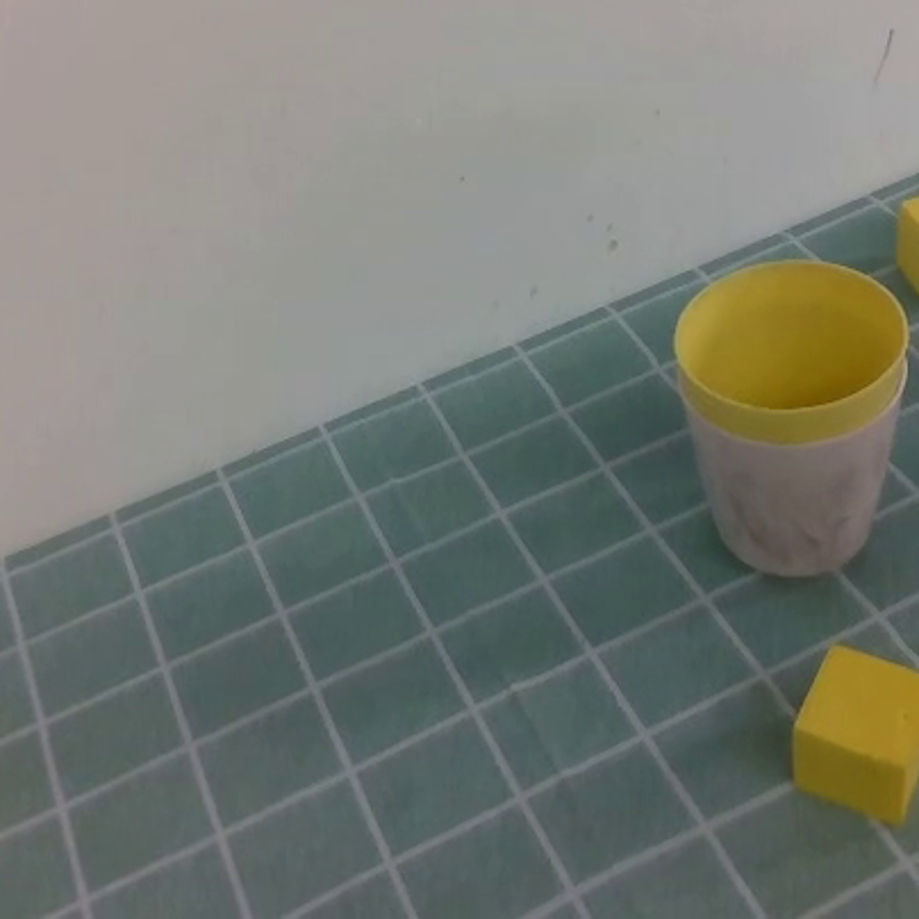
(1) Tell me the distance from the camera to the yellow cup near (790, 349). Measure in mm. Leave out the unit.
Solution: 522
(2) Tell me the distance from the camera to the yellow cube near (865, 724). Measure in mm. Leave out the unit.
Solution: 434
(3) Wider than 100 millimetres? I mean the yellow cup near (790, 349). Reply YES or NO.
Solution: NO
